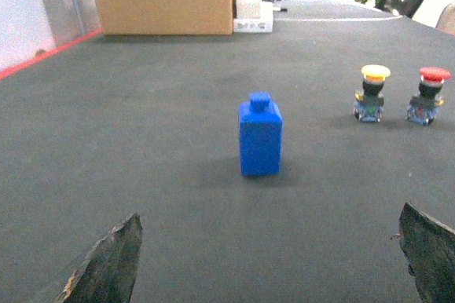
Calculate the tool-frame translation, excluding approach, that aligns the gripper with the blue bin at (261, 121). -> Right by 15 millimeters and down by 73 millimeters.
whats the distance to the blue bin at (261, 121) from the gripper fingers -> 249 millimeters.
